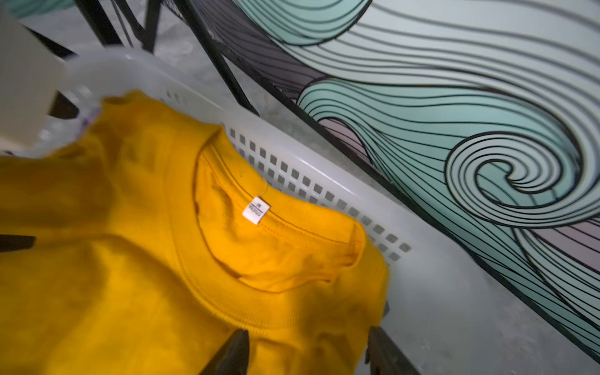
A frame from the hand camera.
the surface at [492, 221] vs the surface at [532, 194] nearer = The surface at [532, 194].
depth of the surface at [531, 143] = 18.1cm.
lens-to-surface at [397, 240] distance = 18.9cm.
